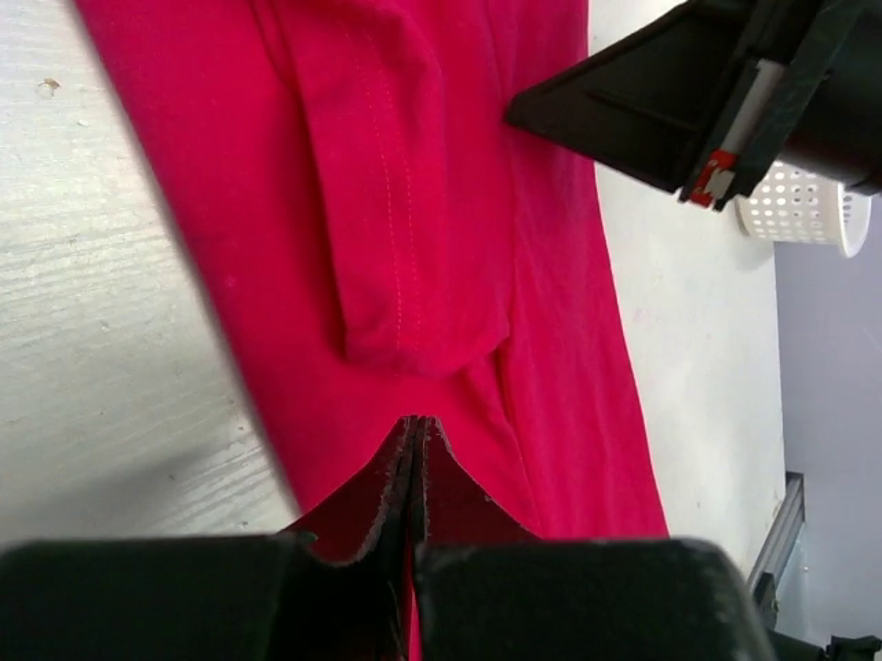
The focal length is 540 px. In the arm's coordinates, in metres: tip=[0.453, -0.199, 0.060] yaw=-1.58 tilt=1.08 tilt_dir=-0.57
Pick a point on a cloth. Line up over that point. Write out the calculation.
Cloth: at (400, 255)
Spot straight below the gripper: (326, 407)
Offset right in the picture ≈ 0.021 m
Offset up in the picture ≈ 0.052 m
Picture right, in the arm's axes = (cos(yaw), sin(yaw)) = (cos(-1.58), sin(-1.58)) = (-0.009, -1.000)
Picture up, in the arm's axes = (-sin(yaw), cos(yaw)) = (1.000, -0.009)
Move = offset right × picture right + offset up × picture up = 0.021 × (-0.009, -1.000) + 0.052 × (1.000, -0.009) = (0.052, -0.021) m
Target = tip + move = (0.453, -0.199) + (0.052, -0.021) = (0.505, -0.220) m
Distance to move = √(0.052² + (-0.021)²) = 0.056 m
Lined up before moving (within 0.02 m)? 0.056 ≥ 0.02, so no
